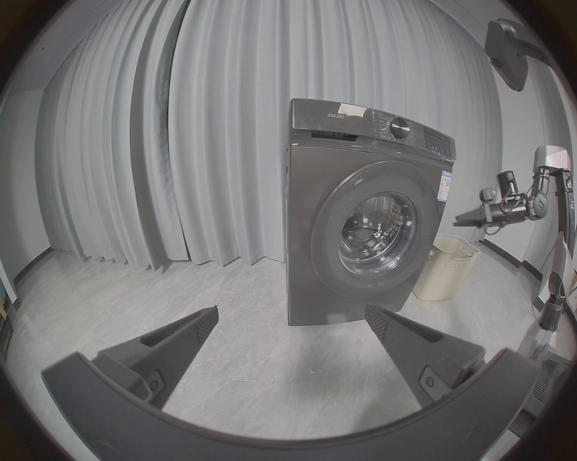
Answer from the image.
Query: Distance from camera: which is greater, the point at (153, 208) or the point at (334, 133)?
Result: Probably the point at (153, 208).
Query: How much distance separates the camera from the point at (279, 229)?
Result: Estimated at 99.2 cm.
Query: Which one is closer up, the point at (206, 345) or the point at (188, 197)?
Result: Looks like the point at (206, 345).
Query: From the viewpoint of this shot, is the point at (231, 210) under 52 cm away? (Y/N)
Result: N
